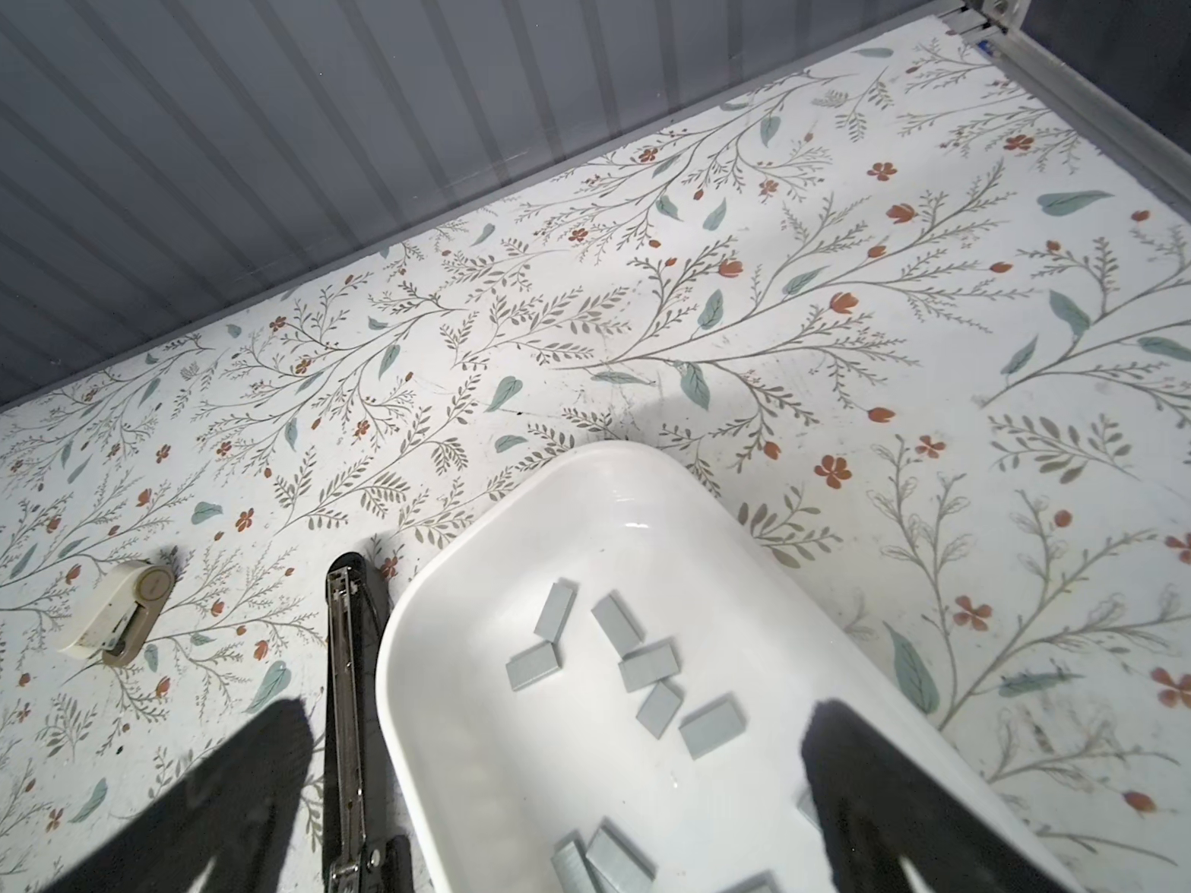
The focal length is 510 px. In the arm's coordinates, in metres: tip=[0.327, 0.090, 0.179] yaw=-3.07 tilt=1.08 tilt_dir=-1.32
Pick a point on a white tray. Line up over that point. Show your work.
White tray: pixel (542, 761)
Spot straight below the gripper: (672, 765)
Error right in the image ≈ -0.061 m
Error up in the image ≈ 0.002 m
Image right, in the arm's axes = (cos(yaw), sin(yaw)) = (cos(-3.07), sin(-3.07)) = (-0.997, -0.072)
Image up, in the arm's axes = (-sin(yaw), cos(yaw)) = (0.072, -0.997)
Move = error right * image right + error up * image up = -0.061 * (-0.997, -0.072) + 0.002 * (0.072, -0.997) = (0.061, 0.002) m
Target = tip + move = (0.327, 0.090) + (0.061, 0.002) = (0.388, 0.092) m
Length of the move = sqrt(0.061^2 + 0.002^2) = 0.061 m
Lined up to begin with (within 0.02 m)? 0.061 >= 0.02, so no
